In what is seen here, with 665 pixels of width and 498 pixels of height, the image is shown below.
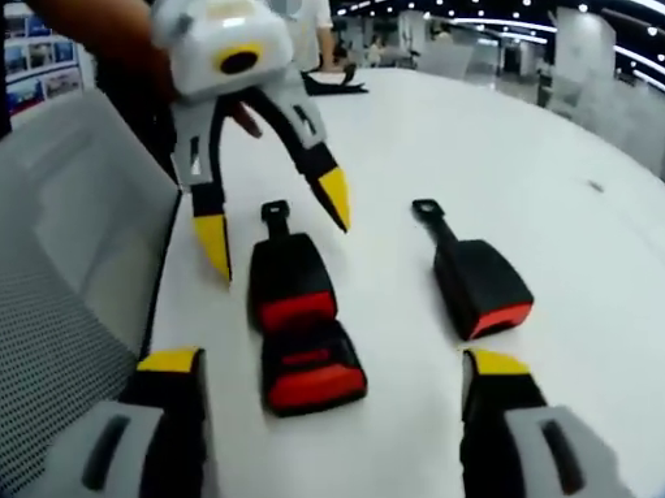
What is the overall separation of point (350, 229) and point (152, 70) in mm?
215

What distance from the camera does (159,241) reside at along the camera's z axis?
0.837ft

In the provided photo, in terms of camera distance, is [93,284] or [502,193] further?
[502,193]

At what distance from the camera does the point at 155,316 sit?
182 mm

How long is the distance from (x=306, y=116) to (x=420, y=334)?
17.1 centimetres

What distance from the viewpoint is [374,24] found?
4.358m

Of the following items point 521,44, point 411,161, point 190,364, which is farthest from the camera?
point 521,44

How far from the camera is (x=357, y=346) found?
0.164 meters

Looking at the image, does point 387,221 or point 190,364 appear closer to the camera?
point 190,364

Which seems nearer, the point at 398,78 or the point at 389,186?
the point at 389,186

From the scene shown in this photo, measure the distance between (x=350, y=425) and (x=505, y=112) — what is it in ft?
2.795

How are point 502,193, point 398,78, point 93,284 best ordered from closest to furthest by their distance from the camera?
point 93,284 < point 502,193 < point 398,78

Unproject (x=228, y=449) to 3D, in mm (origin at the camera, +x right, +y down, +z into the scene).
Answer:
(-55, 111, 113)

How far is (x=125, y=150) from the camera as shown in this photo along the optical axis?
0.241 meters

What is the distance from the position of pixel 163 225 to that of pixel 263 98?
0.641 ft

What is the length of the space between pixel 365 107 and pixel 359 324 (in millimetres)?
579

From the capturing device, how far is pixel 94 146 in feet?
0.618

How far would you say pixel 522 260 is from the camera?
0.673 feet

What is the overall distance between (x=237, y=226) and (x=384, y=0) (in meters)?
6.476

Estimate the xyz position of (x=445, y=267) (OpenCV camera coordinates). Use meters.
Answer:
(0.079, 0.013, 0.181)

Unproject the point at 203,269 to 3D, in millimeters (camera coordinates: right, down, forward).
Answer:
(-110, 19, 218)

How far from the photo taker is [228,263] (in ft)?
0.625

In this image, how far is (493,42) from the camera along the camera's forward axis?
351.9 centimetres
